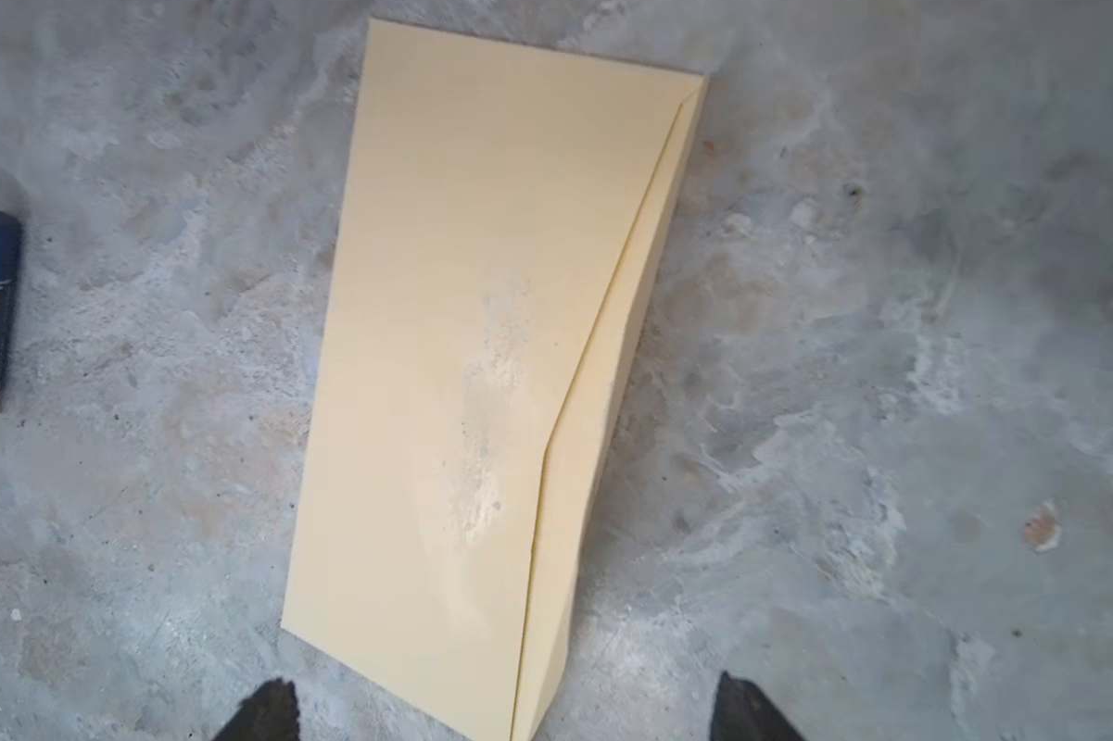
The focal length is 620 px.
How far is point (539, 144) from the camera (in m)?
0.188
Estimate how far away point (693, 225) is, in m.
0.176
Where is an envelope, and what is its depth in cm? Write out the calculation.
Pixel: (520, 151)
Edges: (425, 711), (538, 49)
Size in the image = sqrt((538 - 425)^2 + (711 - 49)^2) = 672 px
Physical size ≈ 21.9 cm
Depth = focal length * physical size / size in the image = 620 * 21.9 / 672 = 20.2 cm
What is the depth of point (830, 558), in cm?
17.5
